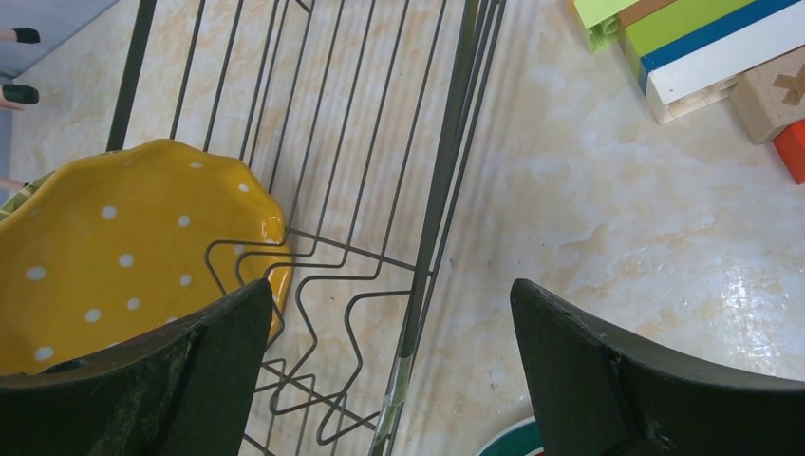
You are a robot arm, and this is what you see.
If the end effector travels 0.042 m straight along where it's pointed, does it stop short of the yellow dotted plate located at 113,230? Yes
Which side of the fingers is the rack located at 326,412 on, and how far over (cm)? Left: 5.5 cm
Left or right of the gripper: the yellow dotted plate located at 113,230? Left
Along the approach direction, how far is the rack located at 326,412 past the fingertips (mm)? About 16 mm
